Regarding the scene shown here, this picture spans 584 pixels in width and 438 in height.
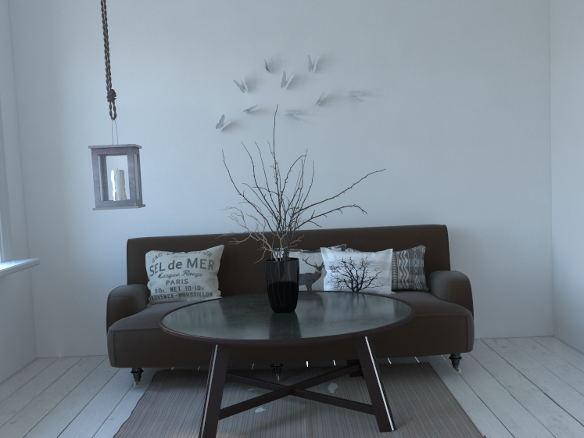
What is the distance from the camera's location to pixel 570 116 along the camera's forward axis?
4.46m

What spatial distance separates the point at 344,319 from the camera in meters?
3.29

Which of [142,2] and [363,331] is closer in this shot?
[363,331]

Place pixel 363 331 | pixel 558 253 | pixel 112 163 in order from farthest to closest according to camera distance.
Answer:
pixel 558 253 → pixel 112 163 → pixel 363 331

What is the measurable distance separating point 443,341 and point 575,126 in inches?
64.7

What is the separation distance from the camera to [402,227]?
4.63m

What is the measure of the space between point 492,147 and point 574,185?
62 cm

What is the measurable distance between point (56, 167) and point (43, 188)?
0.18m

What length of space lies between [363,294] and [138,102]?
6.79 ft

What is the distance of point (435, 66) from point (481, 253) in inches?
52.3

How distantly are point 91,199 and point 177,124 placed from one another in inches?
31.3

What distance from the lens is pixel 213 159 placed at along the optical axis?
4.80 metres

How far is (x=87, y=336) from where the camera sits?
16.0 feet

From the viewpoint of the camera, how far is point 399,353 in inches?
153

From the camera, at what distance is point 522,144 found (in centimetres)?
480

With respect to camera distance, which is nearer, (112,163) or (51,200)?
(112,163)

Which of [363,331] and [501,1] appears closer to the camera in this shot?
[363,331]

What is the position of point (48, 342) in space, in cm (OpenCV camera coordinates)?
(-172, 87, 487)

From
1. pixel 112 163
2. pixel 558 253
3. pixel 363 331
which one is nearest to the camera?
pixel 363 331

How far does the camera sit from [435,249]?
180 inches

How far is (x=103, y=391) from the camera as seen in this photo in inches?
157

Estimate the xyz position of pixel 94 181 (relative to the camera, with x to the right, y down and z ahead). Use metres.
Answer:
(-0.98, -0.18, 3.44)

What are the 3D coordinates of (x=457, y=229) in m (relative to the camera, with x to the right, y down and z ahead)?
(1.15, 0.07, 4.83)
